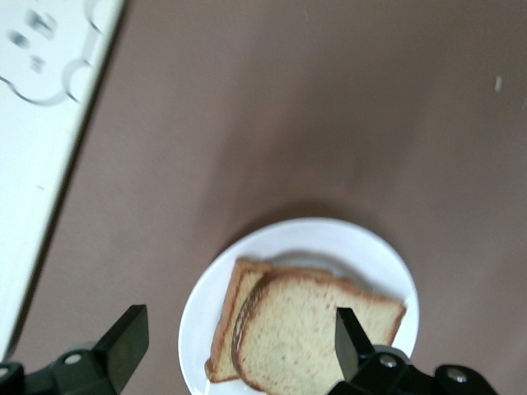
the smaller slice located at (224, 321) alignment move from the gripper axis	Left: 2 cm, down: 5 cm
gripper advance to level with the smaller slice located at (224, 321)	9 cm
